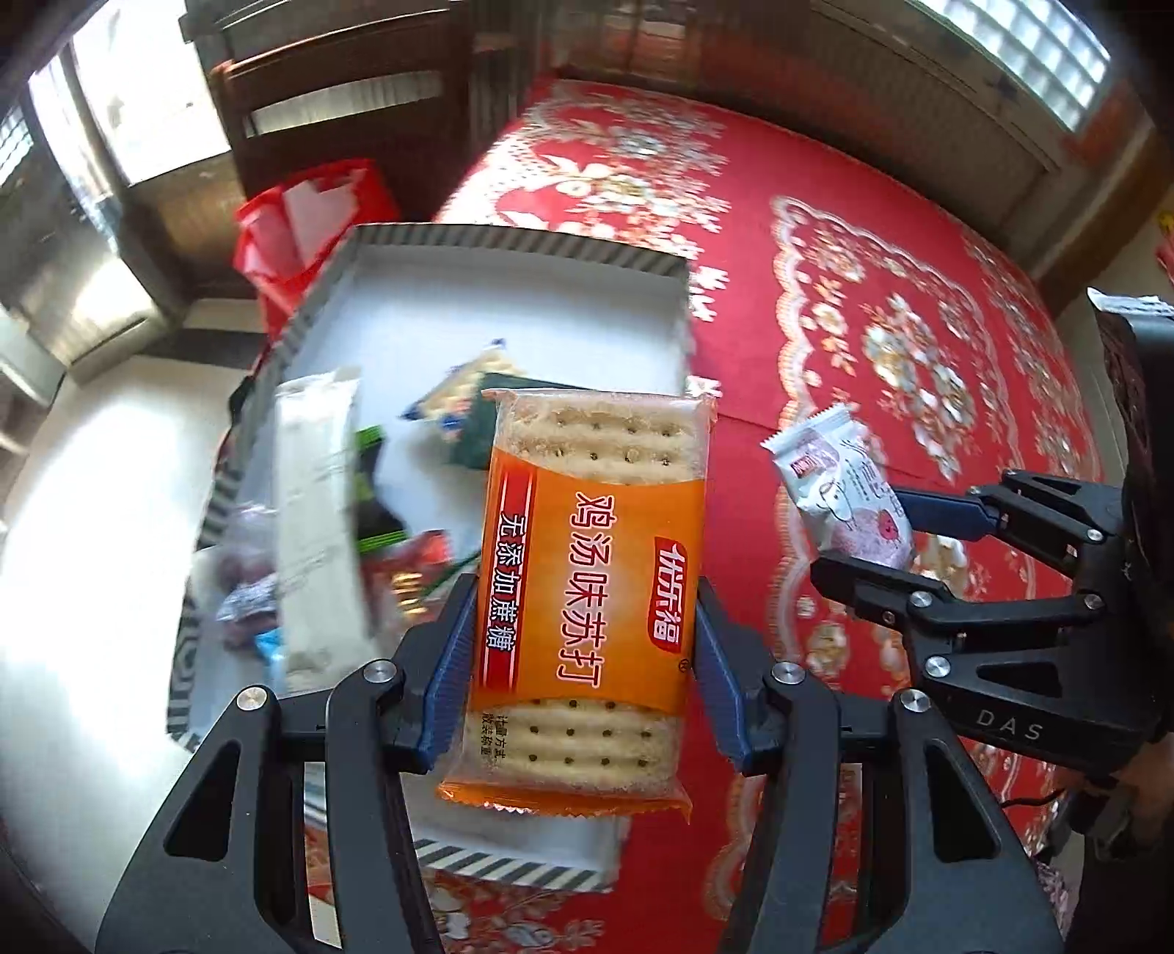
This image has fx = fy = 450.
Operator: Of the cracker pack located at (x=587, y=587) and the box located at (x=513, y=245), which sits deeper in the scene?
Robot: the box
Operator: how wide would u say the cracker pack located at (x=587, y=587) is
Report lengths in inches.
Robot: 2.1in
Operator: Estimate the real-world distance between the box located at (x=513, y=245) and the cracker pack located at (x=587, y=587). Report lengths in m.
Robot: 0.232m
